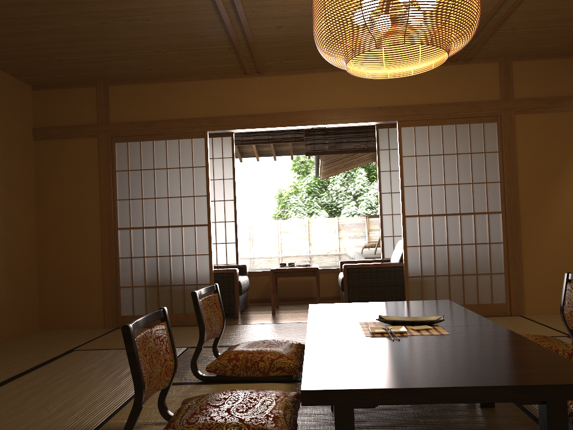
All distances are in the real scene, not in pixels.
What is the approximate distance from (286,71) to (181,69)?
3.35 feet

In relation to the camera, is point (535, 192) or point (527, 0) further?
point (535, 192)

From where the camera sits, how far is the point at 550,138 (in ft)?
15.7

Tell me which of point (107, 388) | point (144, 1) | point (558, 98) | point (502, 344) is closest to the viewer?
point (502, 344)

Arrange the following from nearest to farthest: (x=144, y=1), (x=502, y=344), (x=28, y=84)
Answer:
(x=502, y=344) < (x=144, y=1) < (x=28, y=84)

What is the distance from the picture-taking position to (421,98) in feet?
15.9

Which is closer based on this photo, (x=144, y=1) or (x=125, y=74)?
(x=144, y=1)

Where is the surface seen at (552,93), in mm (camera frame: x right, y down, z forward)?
(2565, -1269, 4783)

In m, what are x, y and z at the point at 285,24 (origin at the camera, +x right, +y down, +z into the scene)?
(-0.01, -1.56, 3.86)

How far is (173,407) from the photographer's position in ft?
8.40

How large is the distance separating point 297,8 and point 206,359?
2613mm

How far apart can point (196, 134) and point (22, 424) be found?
324 cm

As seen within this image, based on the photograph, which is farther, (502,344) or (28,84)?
(28,84)

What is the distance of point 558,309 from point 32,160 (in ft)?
17.7

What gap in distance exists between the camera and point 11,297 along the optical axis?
15.1 feet

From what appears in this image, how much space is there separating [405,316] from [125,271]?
660 centimetres

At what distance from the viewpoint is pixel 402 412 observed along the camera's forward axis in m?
2.34

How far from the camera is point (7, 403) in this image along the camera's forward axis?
2729 mm

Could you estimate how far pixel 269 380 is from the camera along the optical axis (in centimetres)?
293

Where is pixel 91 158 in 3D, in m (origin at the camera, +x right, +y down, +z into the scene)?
(-1.98, -0.67, 5.05)

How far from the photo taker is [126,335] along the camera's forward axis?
1.88 metres

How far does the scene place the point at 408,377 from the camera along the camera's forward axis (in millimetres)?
1700

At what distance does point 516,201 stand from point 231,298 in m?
3.01
